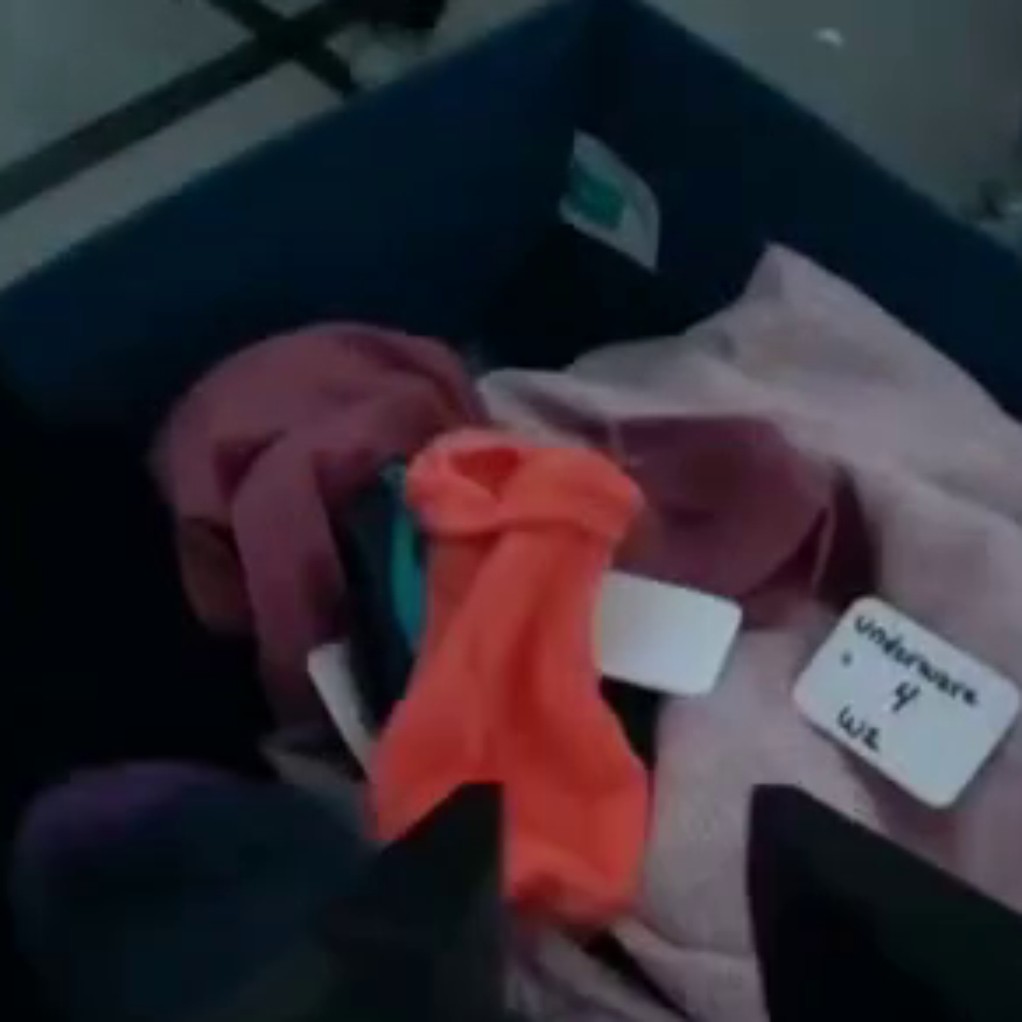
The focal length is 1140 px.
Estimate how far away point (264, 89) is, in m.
1.632
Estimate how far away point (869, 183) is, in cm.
35.0
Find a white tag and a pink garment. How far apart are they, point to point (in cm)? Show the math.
White tag: at (904, 698), depth ≈ 26.9 cm
Pink garment: at (334, 397), depth ≈ 28.5 cm
Gap in the image plane ≈ 15.7 cm
Depth gap = 28.5 - 26.9 = 1.6 cm
Total distance = √(gap in the image plane² + depth gap²) = √(15.7² + 1.6²) = 15.8 cm
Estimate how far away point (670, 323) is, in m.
0.426
